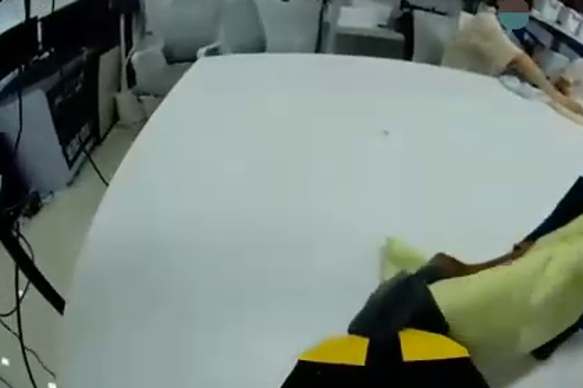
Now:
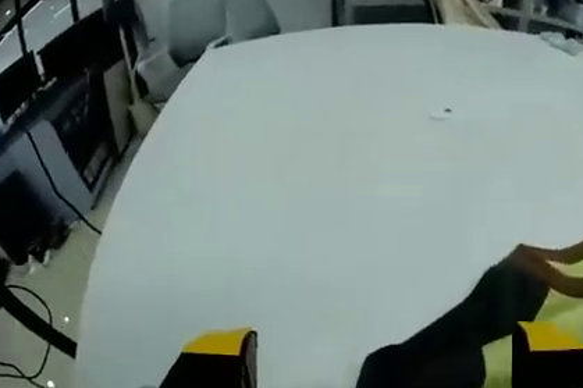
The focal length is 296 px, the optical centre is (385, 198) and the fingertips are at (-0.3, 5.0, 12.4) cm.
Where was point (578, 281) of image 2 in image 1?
[468, 263]
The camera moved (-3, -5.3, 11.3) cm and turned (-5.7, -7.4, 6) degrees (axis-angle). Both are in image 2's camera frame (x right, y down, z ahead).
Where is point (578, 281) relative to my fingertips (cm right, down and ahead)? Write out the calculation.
Match in image 1: (468, 263)
Lens distortion: too large to triangulate
Depth ~ 19.9 cm
Right of the camera ~ 15.9 cm
Down from the camera ~ 6.8 cm
Offset = (right, down, depth) - fingertips = (15.9, 6.8, 19.9) - (-0.3, 5.0, 12.4) = (16.2, 1.8, 7.5) cm
Would the fingertips close on that exact spot? no
